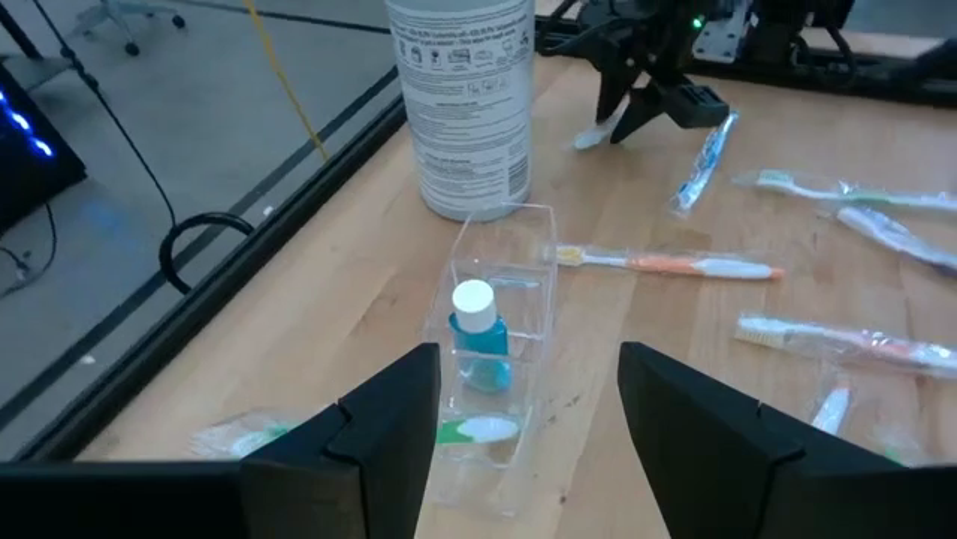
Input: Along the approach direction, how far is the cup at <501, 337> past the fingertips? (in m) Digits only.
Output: 0.158
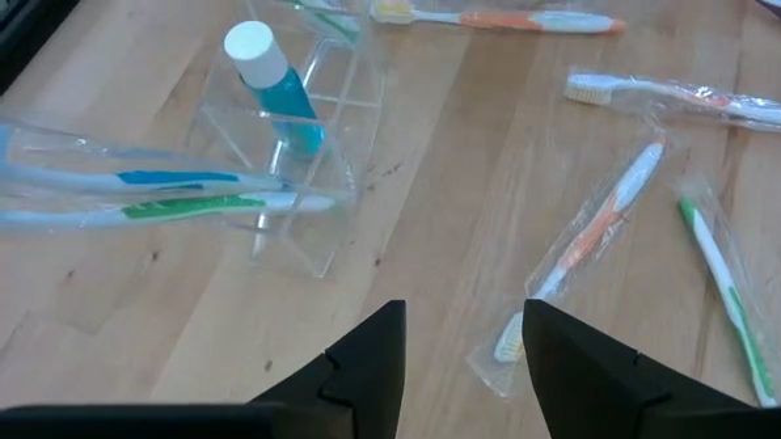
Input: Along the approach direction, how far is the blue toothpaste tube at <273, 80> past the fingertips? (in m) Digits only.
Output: 0.121
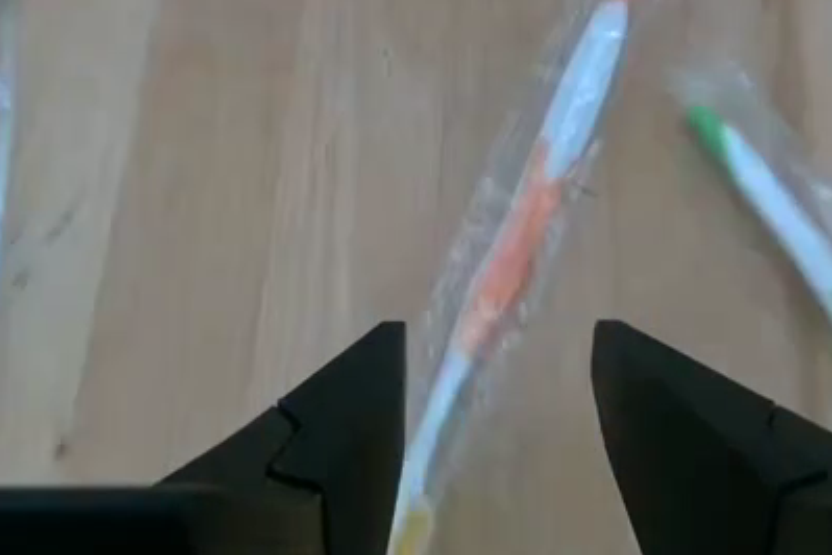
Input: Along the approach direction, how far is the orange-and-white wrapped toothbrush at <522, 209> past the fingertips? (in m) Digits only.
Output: 0.079
